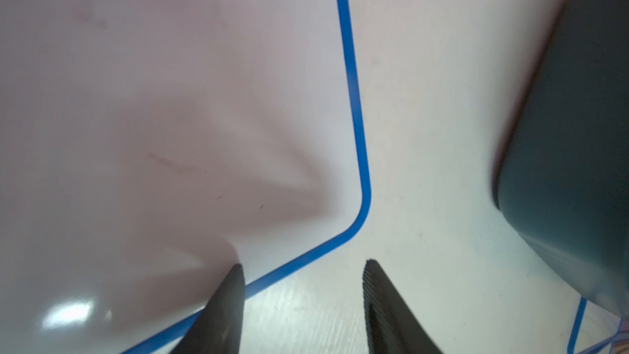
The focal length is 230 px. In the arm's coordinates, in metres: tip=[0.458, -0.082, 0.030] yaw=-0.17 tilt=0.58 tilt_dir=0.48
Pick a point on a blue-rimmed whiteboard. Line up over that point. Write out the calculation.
Blue-rimmed whiteboard: at (163, 152)
Going straight down, the gripper lands at: (280, 260)
Offset right in the image ≈ -0.044 m
Offset up in the image ≈ 0.050 m
Image right, in the arm's axes = (cos(yaw), sin(yaw)) = (cos(-0.17), sin(-0.17)) = (0.986, -0.169)
Image up, in the arm's axes = (-sin(yaw), cos(yaw)) = (0.169, 0.986)
Move = offset right × image right + offset up × image up = -0.044 × (0.986, -0.169) + 0.050 × (0.169, 0.986) = (-0.035, 0.057) m
Goal = tip + move = (0.458, -0.082) + (-0.035, 0.057) = (0.423, -0.025) m
Distance to move = √((-0.035)² + 0.057²) = 0.067 m
Already lined up (within 0.02 m)? 0.067 ≥ 0.02, so no
